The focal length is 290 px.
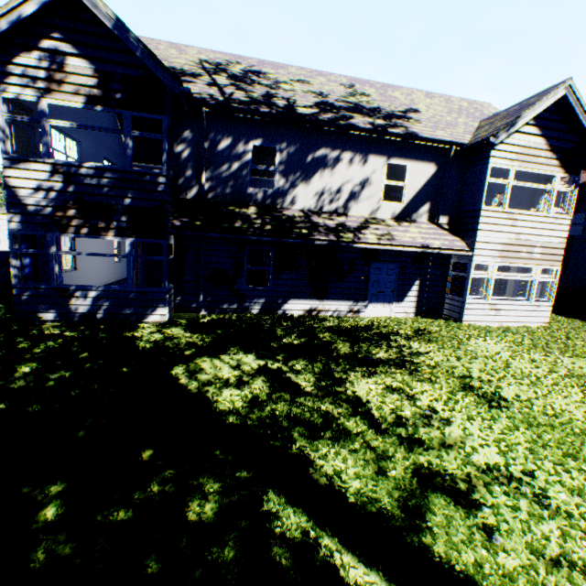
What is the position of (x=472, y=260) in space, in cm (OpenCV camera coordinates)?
(679, -123, 1112)

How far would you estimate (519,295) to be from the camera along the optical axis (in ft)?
40.2

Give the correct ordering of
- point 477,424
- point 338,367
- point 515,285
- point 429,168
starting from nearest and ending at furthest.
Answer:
point 477,424 → point 338,367 → point 429,168 → point 515,285

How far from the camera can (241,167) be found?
10070mm

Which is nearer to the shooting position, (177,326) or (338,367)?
(338,367)

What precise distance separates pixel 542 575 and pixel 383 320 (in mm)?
8109

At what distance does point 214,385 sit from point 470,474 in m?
4.64

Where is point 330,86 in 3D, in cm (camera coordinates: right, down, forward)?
(167, -928, 1317)

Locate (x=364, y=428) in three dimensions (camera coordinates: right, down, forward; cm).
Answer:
(126, 238, 513)

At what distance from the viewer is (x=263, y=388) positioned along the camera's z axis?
20.1 feet

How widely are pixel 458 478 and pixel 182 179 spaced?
34.5ft

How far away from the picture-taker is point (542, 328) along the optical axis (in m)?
12.1

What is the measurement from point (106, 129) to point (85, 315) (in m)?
5.41

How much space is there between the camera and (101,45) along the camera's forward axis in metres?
7.83

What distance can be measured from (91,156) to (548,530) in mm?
18149

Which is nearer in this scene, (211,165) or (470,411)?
(470,411)

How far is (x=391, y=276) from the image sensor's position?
11.9 m

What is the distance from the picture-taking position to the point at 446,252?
10500 mm

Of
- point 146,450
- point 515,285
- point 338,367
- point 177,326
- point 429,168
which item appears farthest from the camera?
point 515,285

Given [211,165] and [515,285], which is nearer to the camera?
[211,165]

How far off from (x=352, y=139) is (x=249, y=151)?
3774mm

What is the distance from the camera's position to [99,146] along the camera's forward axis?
1398 centimetres

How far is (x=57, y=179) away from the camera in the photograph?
8.17 m
